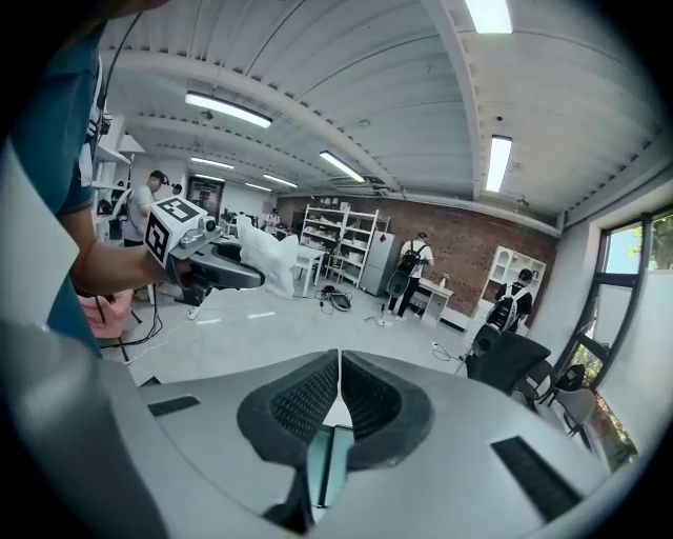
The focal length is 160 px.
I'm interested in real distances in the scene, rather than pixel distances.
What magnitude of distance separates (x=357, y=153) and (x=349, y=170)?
0.397 metres

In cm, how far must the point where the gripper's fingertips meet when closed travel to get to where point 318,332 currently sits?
231.3

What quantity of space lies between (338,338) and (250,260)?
2.237 metres

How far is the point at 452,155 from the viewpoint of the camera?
198.9 cm

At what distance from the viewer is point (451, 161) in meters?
2.170

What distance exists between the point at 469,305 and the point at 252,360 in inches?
174.44

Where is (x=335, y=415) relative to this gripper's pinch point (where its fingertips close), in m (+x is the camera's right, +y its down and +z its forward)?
(0.007, 1.171, 1.007)

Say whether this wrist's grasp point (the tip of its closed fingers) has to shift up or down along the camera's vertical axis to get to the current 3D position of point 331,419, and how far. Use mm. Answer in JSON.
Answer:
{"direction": "down", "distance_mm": 1180}

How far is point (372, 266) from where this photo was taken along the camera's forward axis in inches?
169.53

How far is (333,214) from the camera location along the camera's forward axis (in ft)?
18.846

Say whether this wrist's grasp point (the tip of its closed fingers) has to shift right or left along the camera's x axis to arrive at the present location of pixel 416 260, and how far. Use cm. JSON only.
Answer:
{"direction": "right", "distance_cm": 159.4}

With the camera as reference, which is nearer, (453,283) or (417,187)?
(453,283)

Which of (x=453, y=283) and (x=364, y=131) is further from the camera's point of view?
(x=453, y=283)

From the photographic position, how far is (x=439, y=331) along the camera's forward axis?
3.022m

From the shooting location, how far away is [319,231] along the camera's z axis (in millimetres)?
5994

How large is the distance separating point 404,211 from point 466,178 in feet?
6.372

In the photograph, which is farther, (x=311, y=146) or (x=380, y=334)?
(x=311, y=146)

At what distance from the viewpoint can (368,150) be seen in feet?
9.207

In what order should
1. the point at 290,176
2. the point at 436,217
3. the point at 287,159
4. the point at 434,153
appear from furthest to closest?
the point at 290,176
the point at 287,159
the point at 436,217
the point at 434,153

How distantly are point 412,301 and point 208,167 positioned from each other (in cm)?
944.5

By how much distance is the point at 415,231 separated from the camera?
4.057 meters

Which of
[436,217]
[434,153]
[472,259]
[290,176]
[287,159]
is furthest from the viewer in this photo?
[290,176]

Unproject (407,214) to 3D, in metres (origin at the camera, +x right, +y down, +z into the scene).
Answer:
(2.058, -1.727, 4.196)

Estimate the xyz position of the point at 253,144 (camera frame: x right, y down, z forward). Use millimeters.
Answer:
(-2248, -3549, 3360)

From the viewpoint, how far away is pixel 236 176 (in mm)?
5733

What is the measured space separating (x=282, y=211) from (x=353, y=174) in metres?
5.252

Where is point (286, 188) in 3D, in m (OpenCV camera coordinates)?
(-2.316, -3.993, 6.755)
